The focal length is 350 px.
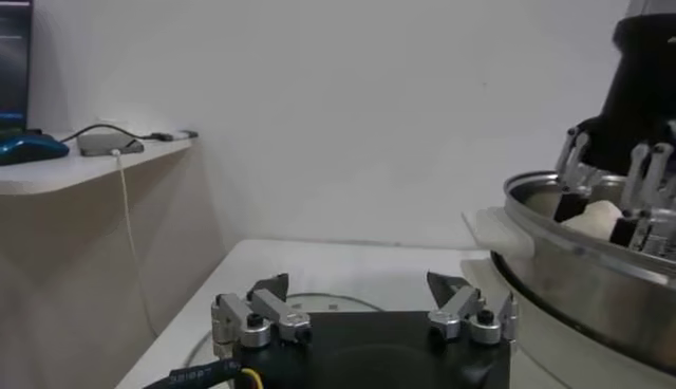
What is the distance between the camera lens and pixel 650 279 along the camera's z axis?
210 mm

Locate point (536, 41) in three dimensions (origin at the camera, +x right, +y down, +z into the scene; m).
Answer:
(0.333, -0.267, 0.588)

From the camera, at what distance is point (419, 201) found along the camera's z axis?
0.691m

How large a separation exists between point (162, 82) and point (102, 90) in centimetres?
12.5

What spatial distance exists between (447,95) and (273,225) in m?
0.427

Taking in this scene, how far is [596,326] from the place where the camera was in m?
0.241

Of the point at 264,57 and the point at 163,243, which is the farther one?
the point at 163,243

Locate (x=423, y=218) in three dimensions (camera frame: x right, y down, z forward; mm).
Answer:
(165, 41, 701)

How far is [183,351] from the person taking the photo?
1.390 ft

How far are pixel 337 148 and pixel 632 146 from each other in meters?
0.472

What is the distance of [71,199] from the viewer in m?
0.738

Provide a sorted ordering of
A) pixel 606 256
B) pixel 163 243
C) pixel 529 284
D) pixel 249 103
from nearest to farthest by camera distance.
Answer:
pixel 606 256, pixel 529 284, pixel 249 103, pixel 163 243

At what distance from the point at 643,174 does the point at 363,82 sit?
1.519ft

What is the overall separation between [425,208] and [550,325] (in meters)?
0.433

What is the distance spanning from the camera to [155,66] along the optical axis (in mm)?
653

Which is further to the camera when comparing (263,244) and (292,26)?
(263,244)

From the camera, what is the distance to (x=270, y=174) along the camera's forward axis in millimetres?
699

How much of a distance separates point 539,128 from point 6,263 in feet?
3.893

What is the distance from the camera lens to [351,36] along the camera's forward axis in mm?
611

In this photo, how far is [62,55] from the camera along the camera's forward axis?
2.162 feet

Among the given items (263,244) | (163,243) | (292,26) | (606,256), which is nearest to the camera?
(606,256)

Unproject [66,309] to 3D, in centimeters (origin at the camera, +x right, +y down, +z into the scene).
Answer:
(-66.4, 26.8, 82.8)

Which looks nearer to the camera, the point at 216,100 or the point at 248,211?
the point at 216,100
